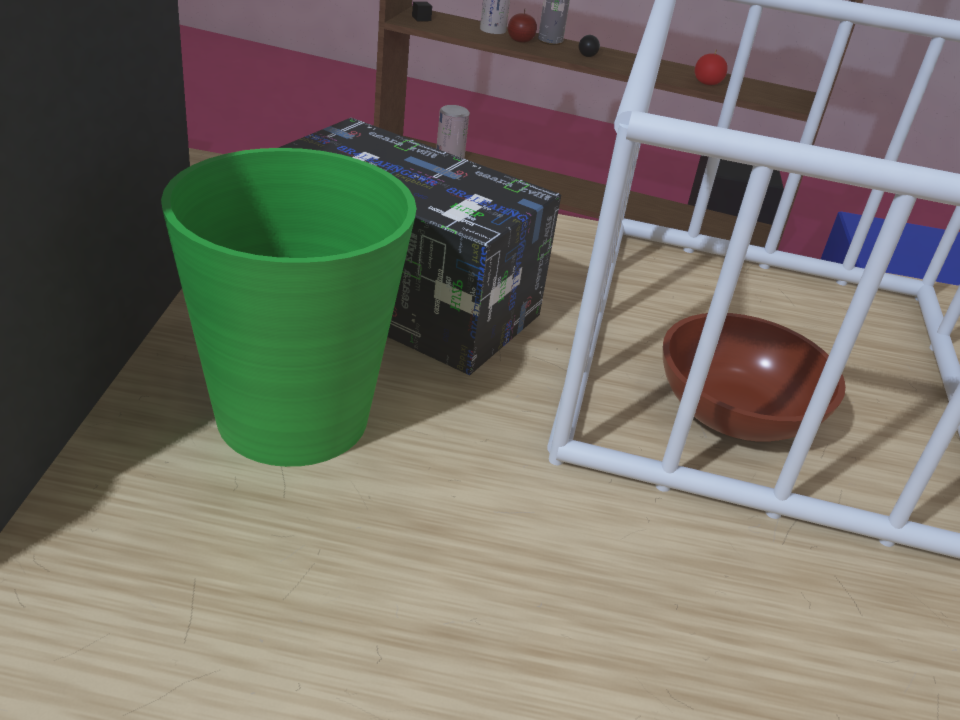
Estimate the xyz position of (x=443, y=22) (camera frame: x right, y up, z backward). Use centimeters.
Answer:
(-7.7, 71.4, -195.7)

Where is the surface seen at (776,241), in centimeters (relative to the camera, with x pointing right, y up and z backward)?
(17.4, 6.9, -54.2)

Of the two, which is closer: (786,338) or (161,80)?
(161,80)

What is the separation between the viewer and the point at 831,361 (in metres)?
0.334

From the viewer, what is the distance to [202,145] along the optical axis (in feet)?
9.060

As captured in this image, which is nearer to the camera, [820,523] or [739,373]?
[820,523]

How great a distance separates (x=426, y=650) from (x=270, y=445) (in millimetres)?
105

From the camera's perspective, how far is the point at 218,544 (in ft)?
1.095

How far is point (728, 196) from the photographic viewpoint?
224.8 cm

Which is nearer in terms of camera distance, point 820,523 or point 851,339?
point 851,339

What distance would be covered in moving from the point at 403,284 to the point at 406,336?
28 millimetres

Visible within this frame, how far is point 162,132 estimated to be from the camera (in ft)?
1.347

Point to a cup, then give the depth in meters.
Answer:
[289, 314], 0.316 meters

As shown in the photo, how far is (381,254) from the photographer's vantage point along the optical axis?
1.043 ft

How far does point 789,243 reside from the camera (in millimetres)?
2679

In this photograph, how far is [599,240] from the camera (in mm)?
328

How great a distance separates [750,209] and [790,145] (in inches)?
0.95

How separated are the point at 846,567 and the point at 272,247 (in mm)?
264
